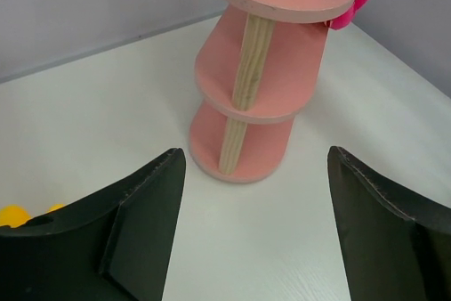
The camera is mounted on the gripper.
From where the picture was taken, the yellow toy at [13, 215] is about 0.438 m away.
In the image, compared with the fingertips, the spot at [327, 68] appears higher.
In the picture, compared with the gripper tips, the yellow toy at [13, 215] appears lower.
